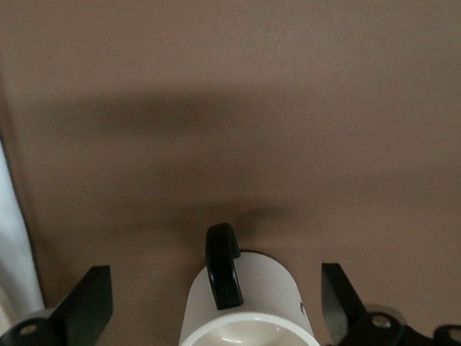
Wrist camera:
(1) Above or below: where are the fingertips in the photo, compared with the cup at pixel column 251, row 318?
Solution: above
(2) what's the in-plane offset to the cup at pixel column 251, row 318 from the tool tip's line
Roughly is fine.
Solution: 17 mm to the right / 46 mm down
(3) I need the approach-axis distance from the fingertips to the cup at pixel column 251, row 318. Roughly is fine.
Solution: 33 mm
